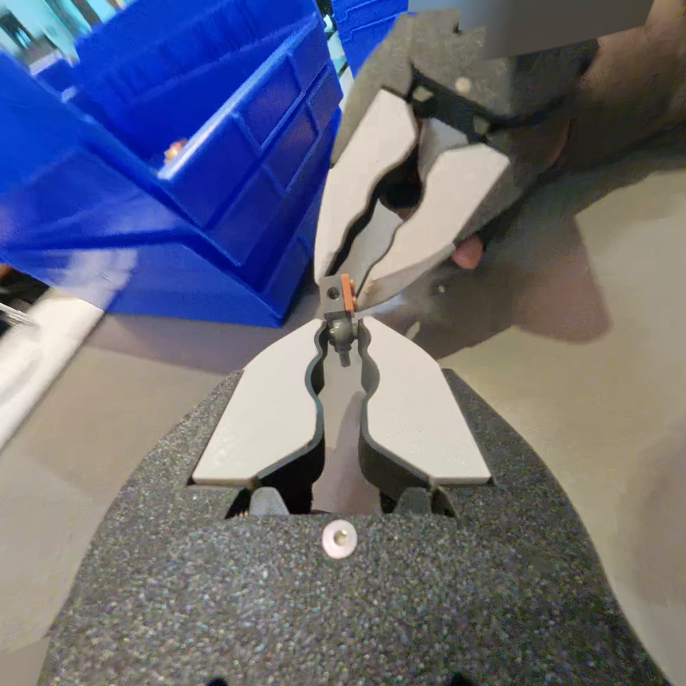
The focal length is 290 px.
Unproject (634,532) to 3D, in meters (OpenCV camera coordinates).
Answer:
(0.117, 0.076, 0.115)

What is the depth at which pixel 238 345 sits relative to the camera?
245 millimetres

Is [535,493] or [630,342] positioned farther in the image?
[630,342]

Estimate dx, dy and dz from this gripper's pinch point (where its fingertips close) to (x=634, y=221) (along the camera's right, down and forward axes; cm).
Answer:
(18.8, -6.9, 4.1)

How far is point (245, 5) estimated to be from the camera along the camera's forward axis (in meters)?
0.215

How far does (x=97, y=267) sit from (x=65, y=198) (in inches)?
3.21

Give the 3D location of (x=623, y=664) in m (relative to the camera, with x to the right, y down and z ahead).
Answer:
(0.039, 0.045, 0.040)

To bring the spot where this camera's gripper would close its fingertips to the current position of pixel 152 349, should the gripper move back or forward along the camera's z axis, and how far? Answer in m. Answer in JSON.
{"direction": "forward", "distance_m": 0.136}

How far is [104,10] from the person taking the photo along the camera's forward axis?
4840 millimetres

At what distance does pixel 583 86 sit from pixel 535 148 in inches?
3.44

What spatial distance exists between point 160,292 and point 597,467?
0.972ft

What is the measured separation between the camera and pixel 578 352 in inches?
6.15

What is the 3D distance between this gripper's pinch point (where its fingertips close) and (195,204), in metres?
0.090

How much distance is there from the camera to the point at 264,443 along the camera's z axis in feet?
0.232

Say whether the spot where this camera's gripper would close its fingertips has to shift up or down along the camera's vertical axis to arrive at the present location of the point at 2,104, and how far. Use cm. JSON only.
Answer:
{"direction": "up", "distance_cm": 7.8}

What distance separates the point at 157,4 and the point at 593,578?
0.408m

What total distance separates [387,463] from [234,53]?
1.108 feet

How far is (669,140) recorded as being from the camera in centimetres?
20.4

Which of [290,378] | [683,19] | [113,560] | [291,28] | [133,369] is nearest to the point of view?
[113,560]

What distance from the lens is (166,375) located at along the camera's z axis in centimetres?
25.4

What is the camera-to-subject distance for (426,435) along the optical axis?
0.073 meters

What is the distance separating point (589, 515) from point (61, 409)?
40.4 cm

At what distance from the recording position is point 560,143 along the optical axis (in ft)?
0.392

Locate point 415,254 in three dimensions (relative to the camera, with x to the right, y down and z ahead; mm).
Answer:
(33, -41, 132)

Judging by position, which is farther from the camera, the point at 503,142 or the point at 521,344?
the point at 521,344

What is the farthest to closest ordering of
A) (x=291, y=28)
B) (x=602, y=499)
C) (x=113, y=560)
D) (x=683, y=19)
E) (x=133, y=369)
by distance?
(x=133, y=369) > (x=291, y=28) > (x=683, y=19) > (x=602, y=499) > (x=113, y=560)
